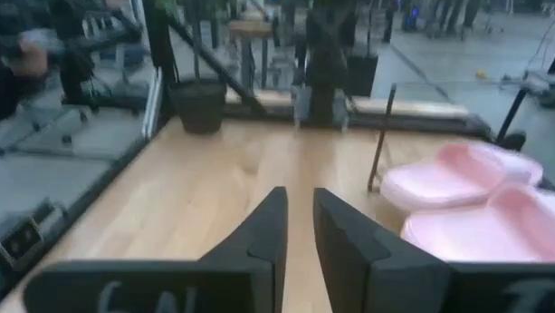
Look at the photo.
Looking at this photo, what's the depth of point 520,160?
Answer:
Approximately 41.8 cm.
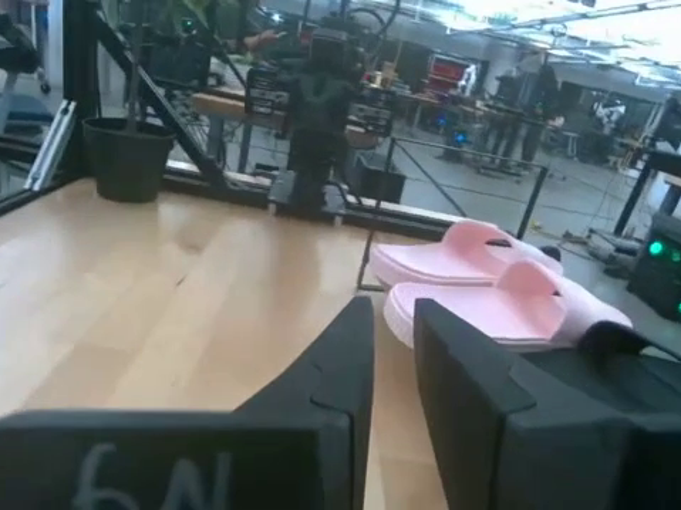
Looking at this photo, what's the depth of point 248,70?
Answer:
Approximately 58.4 cm.
